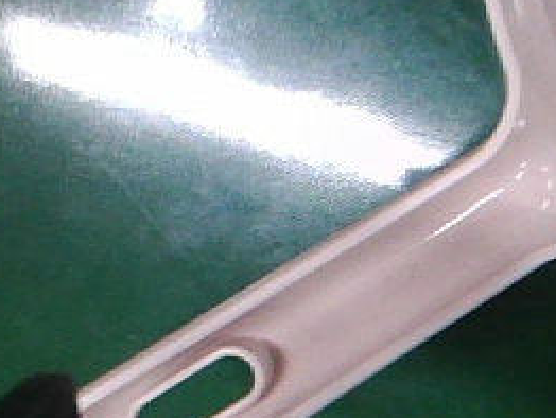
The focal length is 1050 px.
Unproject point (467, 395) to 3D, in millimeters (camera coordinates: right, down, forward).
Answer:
(54, 54, 299)

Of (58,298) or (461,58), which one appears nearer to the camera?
(461,58)

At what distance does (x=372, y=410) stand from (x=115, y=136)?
109 millimetres

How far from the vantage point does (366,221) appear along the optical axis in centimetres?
21.7

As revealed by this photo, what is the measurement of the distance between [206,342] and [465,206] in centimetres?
6.0

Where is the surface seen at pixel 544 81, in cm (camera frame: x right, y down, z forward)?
(6.7, -3.2, 25.9)

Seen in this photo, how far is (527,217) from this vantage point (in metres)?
0.216

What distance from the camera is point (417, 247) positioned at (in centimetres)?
21.6

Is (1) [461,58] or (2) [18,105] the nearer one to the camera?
(1) [461,58]

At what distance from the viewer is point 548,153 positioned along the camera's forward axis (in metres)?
0.216

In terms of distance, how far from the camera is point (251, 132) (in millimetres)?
303

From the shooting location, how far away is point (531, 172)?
21.6 centimetres

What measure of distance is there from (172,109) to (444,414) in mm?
118

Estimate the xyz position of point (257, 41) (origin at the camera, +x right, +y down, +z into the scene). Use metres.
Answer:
(-0.006, -0.048, 0.300)

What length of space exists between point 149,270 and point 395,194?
0.077m

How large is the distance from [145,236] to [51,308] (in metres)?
0.036

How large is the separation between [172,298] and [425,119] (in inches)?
3.59

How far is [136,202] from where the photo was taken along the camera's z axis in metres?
0.313

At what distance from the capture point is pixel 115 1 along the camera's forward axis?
308mm

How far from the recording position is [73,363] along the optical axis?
32.3 centimetres
